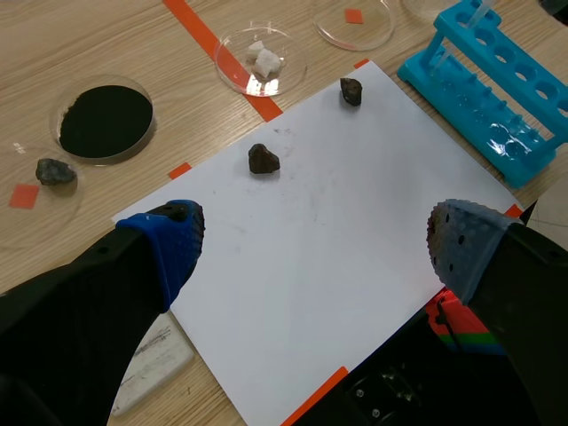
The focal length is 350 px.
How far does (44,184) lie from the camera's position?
0.903ft

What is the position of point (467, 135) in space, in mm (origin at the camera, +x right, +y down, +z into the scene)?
(175, -82, 336)

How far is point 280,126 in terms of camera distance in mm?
329

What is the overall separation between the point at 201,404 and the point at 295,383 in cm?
6.8

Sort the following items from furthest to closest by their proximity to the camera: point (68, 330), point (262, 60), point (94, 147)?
point (262, 60), point (94, 147), point (68, 330)

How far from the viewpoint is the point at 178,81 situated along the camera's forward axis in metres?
0.339

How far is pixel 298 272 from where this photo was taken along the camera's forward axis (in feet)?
0.922

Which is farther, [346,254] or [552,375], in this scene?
[346,254]

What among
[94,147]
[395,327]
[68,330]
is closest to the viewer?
[68,330]

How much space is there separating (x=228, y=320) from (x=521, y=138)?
31.6 centimetres

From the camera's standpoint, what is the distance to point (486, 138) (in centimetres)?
32.8

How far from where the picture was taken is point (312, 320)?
0.880ft

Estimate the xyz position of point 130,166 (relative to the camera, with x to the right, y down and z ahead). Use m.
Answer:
(-0.137, -0.046, 0.303)

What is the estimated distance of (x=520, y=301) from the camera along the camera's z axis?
84 mm

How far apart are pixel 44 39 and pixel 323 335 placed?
15.19 inches

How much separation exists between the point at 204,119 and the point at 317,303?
196 millimetres

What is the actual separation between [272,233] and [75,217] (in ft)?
0.530

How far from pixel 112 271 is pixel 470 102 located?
14.36 inches

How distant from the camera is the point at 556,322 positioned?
0.074 metres

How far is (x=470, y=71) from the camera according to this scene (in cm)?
37.5

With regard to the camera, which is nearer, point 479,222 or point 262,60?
point 479,222

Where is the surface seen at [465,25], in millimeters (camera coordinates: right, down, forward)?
(155, -168, 299)

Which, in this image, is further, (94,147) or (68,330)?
(94,147)
